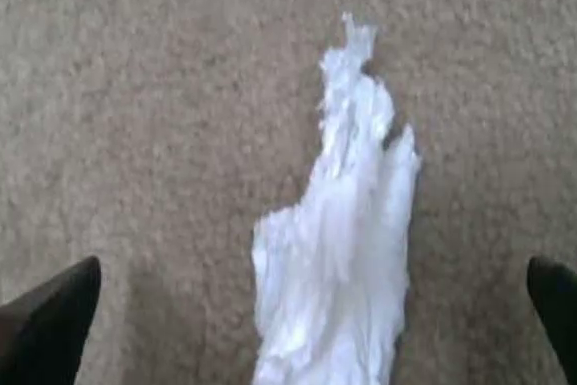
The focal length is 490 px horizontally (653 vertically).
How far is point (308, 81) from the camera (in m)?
0.14
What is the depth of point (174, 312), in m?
0.14
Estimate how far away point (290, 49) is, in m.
0.14
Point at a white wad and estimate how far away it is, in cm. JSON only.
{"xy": [324, 349], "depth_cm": 12.6}
